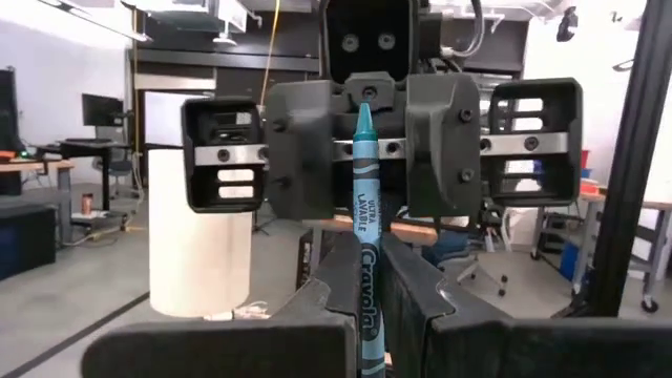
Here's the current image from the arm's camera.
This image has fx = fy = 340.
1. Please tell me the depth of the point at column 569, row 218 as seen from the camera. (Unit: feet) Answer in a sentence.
Along the camera's viewing axis, the point at column 569, row 218 is 11.8 feet out.
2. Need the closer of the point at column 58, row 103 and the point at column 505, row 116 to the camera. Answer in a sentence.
Of the point at column 58, row 103 and the point at column 505, row 116, the camera is closer to the point at column 505, row 116.
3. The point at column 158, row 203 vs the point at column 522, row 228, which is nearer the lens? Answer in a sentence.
In this photo, of the point at column 158, row 203 and the point at column 522, row 228, the one closer to the camera is the point at column 158, row 203.
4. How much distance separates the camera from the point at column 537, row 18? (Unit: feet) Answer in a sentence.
Relative to the camera, the point at column 537, row 18 sits at a depth of 11.8 feet.
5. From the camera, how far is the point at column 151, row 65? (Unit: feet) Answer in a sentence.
From where the picture was taken, the point at column 151, row 65 is about 12.8 feet away.
